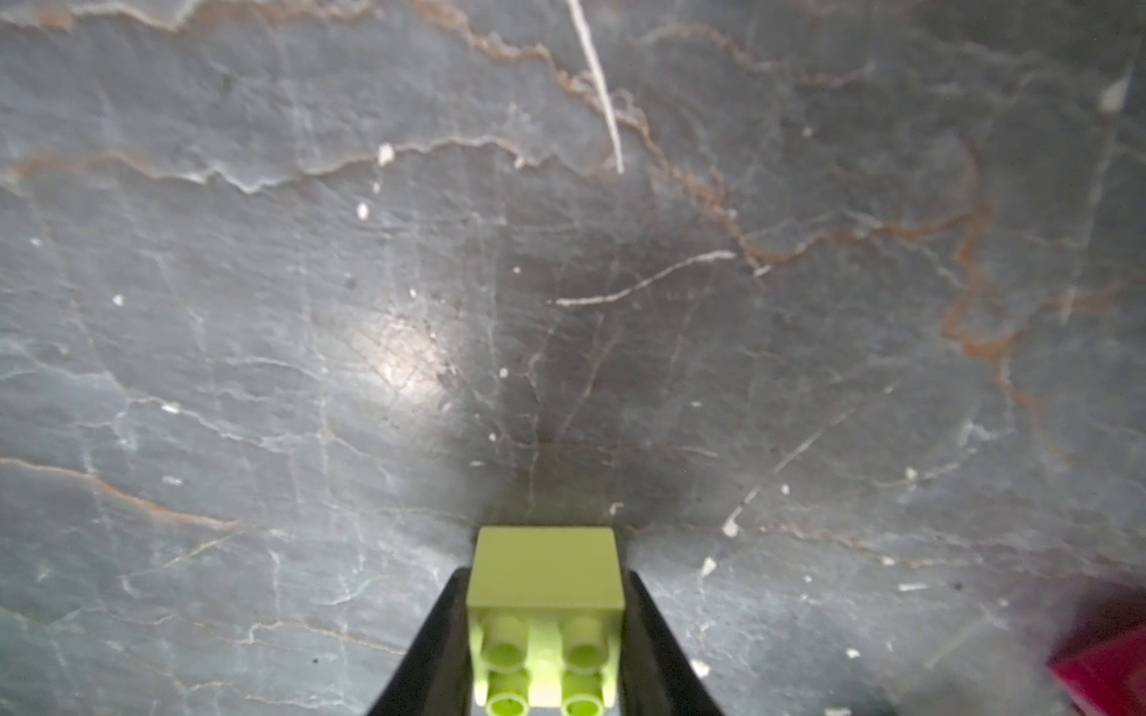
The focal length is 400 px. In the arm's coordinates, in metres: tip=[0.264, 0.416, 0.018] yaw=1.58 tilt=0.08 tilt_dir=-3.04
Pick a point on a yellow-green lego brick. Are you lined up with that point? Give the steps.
Yellow-green lego brick: at (546, 560)
Spot straight below the gripper: (554, 588)
Error right in the picture ≈ -0.002 m
Error up in the picture ≈ 0.012 m
Picture right, in the arm's axes = (cos(yaw), sin(yaw)) = (cos(1.58), sin(1.58)) = (-0.009, 1.000)
Picture up, in the arm's axes = (-sin(yaw), cos(yaw)) = (-1.000, -0.009)
Move = error right × picture right + error up × picture up = -0.002 × (-0.009, 1.000) + 0.012 × (-1.000, -0.009) = (-0.012, -0.002) m
Goal = tip + move = (0.264, 0.416) + (-0.012, -0.002) = (0.252, 0.414) m
Distance to move = √((-0.012)² + (-0.002)²) = 0.012 m
Lined up (within 0.02 m)? 0.012 < 0.02, so yes
